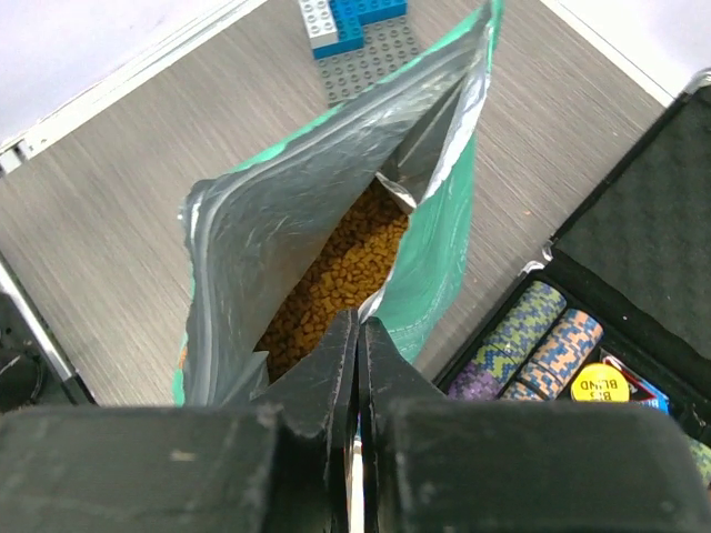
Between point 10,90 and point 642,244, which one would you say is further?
point 10,90

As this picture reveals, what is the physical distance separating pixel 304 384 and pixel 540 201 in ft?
1.650

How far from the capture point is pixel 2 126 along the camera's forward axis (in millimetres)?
620

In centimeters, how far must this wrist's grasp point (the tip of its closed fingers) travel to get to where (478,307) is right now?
37.8

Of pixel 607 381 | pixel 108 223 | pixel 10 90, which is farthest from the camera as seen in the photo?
pixel 10 90

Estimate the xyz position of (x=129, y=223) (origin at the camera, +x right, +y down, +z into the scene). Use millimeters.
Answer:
(-257, -49, 550)

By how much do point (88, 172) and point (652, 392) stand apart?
65.4 centimetres

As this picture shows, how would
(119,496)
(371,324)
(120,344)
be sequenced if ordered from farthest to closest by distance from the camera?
1. (120,344)
2. (371,324)
3. (119,496)

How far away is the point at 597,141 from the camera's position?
54.8 cm

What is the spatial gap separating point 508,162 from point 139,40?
51.3cm

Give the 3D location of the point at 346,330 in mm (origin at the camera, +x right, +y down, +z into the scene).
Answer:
(-2, 16, 124)

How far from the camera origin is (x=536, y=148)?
0.550 meters

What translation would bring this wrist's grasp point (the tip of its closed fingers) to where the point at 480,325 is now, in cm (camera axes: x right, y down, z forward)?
(12.2, 4.1, 31.8)

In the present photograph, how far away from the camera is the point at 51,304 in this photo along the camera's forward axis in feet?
1.735

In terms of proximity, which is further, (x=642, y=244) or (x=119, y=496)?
(x=642, y=244)

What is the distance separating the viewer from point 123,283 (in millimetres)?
531

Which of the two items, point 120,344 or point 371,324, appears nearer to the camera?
point 371,324

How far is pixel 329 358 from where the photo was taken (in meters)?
0.103

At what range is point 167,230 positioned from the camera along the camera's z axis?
0.545m

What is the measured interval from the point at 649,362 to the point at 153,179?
0.560 m

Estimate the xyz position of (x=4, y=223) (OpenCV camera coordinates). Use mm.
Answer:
(-404, -49, 558)

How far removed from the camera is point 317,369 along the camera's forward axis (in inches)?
3.80

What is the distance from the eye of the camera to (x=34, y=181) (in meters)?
0.571

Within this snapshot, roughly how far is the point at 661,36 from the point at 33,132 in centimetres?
78.4

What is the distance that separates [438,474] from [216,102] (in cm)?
62.1

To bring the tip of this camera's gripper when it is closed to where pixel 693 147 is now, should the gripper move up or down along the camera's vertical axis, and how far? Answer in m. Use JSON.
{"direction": "up", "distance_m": 0.108}

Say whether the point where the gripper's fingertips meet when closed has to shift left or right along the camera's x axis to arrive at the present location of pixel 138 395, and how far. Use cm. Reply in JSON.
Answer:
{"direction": "left", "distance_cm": 22.4}
